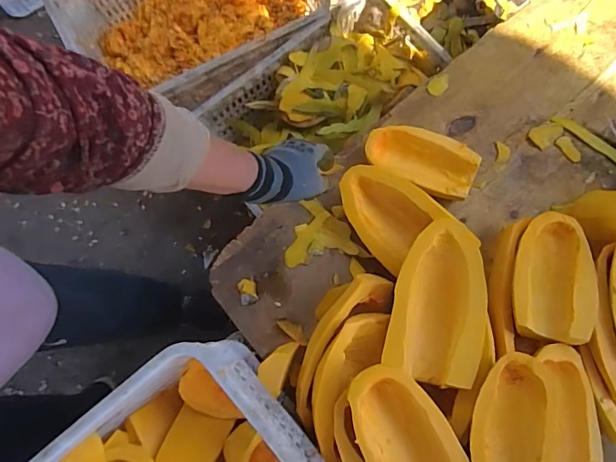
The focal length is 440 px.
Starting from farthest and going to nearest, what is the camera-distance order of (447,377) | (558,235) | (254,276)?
(254,276) > (558,235) > (447,377)

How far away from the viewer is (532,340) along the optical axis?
0.613 metres

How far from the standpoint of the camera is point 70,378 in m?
1.104

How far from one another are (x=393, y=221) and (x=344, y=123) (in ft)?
1.055

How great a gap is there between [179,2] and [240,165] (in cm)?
81.4

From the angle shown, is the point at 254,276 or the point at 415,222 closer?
the point at 415,222

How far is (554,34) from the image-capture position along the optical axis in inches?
30.33

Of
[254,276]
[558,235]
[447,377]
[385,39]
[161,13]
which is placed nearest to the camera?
[447,377]

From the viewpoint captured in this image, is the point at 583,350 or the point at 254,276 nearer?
the point at 583,350

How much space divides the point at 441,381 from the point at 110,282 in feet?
1.902

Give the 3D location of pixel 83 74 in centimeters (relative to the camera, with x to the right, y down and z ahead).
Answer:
(-13.8, -9.8, 29.4)

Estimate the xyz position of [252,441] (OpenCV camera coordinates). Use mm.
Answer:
(-67, 268, 585)

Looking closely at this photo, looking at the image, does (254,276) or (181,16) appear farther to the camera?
(181,16)

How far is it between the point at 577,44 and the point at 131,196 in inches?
41.53

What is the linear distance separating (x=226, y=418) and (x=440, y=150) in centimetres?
51.2

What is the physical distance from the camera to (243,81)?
913mm

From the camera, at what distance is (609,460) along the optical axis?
65.8 cm

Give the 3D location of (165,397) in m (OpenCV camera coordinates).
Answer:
(-0.202, 0.241, 0.680)

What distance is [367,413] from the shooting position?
0.570 m

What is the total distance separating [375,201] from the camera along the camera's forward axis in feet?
2.277

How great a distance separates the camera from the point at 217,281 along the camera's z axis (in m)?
0.761

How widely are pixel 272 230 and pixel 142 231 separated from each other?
52.1 cm

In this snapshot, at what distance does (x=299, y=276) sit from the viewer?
734 mm
